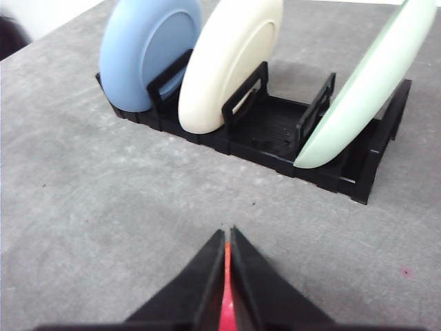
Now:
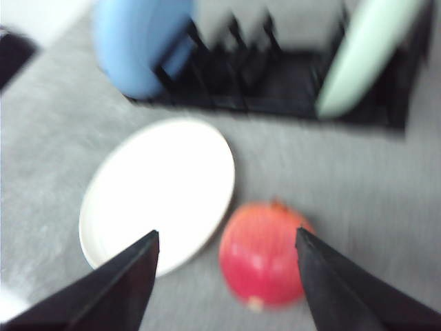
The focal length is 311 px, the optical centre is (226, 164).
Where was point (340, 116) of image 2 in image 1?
[312, 168]
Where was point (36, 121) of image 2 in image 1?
[11, 109]
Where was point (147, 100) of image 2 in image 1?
[133, 114]
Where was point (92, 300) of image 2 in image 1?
on the gripper
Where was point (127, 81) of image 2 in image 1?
[119, 94]
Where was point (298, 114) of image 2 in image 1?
[275, 158]
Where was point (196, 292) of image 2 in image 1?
hidden
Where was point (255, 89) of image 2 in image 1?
[240, 126]
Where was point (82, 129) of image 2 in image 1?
[58, 128]
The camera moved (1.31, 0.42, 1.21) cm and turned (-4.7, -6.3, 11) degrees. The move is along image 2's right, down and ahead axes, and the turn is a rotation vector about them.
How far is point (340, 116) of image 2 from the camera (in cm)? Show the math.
In image 1: (312, 168)
Lens distortion: small
Corrected for the turn = (312, 168) rotated by (4.7, 6.3, -11) degrees = (347, 122)
Parallax in x = 347 - 340 = 7 px, too small to triangulate
Depth by eye: about 31.5 cm
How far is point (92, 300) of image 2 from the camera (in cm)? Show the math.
In image 1: it moves with the camera, so can't triangulate
Depth by eye: about 7.6 cm
